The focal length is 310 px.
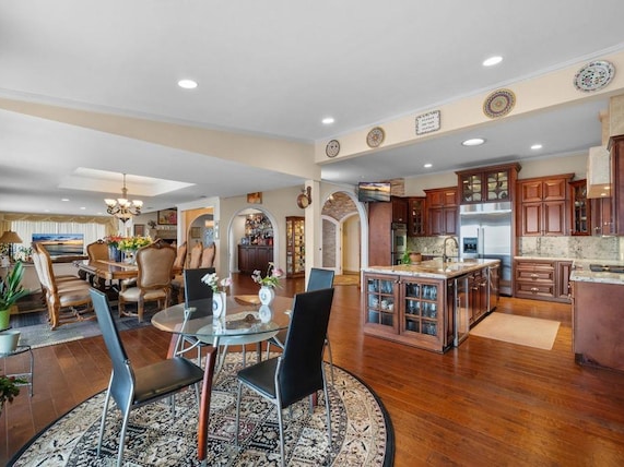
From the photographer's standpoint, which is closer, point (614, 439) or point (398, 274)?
point (614, 439)

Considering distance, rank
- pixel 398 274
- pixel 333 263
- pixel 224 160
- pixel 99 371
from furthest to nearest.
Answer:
1. pixel 333 263
2. pixel 224 160
3. pixel 398 274
4. pixel 99 371

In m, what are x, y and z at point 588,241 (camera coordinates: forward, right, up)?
(5.44, 4.98, -0.15)

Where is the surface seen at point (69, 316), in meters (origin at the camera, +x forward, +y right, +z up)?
(4.89, -3.72, -1.29)

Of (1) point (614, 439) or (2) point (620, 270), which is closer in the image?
(1) point (614, 439)

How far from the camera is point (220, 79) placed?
2.83m

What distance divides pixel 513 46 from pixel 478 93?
83cm

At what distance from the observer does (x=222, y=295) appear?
7.68ft

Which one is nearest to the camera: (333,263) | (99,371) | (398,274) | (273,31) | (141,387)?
(141,387)

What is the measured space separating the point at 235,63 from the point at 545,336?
4.53 m

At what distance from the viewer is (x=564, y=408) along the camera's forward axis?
2.19 metres

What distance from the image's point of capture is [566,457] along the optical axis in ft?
5.58

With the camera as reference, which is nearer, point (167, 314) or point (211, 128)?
point (167, 314)

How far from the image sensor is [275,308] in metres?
2.65

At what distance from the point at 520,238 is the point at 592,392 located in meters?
4.23

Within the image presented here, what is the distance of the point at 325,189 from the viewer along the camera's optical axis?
258 inches

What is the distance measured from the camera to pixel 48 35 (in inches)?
85.7

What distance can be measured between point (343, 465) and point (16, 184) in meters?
8.04

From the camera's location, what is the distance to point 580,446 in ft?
5.86

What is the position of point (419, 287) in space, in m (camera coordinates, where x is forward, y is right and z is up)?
(3.47, 1.22, -0.61)

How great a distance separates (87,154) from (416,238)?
259 inches

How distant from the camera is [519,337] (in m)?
3.69

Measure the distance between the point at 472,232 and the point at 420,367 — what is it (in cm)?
418
